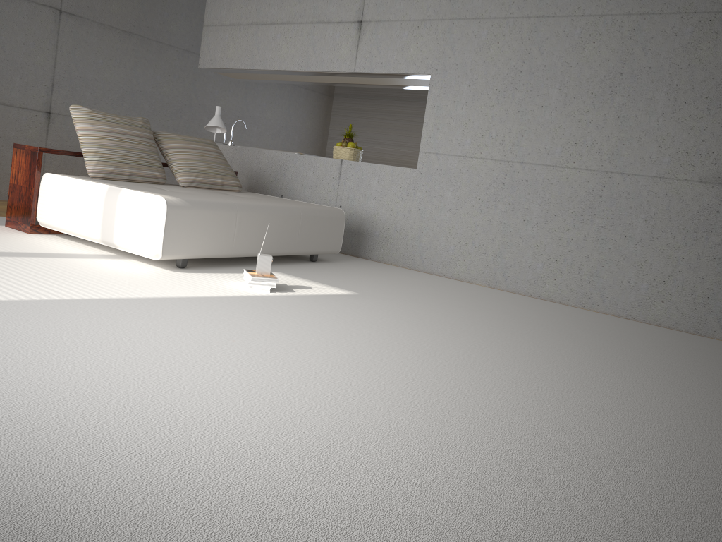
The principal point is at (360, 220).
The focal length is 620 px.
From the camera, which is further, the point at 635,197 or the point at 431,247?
the point at 431,247

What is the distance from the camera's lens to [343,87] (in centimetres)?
1189

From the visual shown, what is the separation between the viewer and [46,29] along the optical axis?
7.34 m

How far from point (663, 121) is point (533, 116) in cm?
108

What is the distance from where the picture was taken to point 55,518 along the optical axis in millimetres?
1371

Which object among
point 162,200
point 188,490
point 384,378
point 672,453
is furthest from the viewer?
point 162,200

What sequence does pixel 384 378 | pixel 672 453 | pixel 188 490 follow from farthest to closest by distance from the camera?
pixel 384 378, pixel 672 453, pixel 188 490

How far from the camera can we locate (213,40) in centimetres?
800

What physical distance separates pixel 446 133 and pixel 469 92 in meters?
0.44

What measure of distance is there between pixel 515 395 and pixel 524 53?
3861 mm

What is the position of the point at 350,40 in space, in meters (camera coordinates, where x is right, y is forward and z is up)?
(-0.11, 6.79, 1.96)

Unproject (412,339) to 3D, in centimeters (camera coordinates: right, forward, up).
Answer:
(29, 344, -65)

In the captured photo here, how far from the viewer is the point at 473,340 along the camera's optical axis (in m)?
3.61

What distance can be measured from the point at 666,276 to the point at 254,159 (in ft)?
15.4

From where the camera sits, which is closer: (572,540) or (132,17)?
(572,540)

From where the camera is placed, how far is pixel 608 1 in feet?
17.4

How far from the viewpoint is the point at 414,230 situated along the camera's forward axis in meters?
6.29

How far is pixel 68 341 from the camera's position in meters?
2.56

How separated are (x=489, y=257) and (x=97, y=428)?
449cm

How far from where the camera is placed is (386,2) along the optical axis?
6550 mm

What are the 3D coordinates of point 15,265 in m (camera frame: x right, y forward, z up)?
(-2.14, 3.86, -0.28)

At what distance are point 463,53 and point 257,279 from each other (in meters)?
3.24
